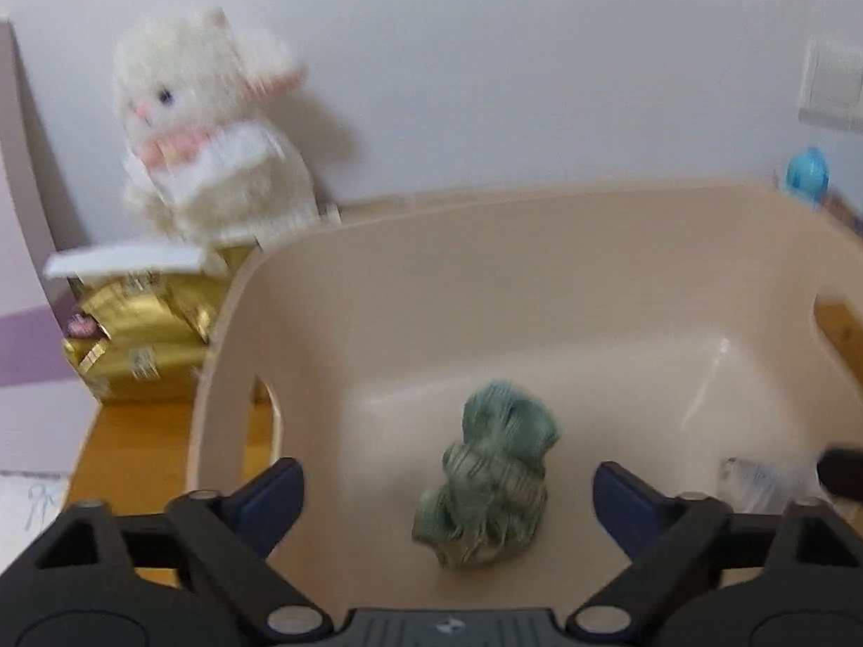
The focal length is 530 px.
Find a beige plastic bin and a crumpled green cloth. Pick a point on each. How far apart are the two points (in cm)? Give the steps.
Beige plastic bin: pixel (591, 248), depth ≈ 27.2 cm
Crumpled green cloth: pixel (487, 487), depth ≈ 20.9 cm
Offset across the image ≈ 12.5 cm
Depth offset = 27.2 - 20.9 = 6.3 cm
Total distance = sqrt(offset across the image^2 + depth offset^2) = sqrt(12.5^2 + 6.3^2) = 14.0 cm
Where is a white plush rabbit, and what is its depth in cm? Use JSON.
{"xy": [212, 129], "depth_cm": 32.5}
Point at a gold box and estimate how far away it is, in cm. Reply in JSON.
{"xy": [148, 325], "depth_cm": 30.1}
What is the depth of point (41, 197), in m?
0.433
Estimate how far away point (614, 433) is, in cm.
28.5
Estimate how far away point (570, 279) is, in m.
0.284
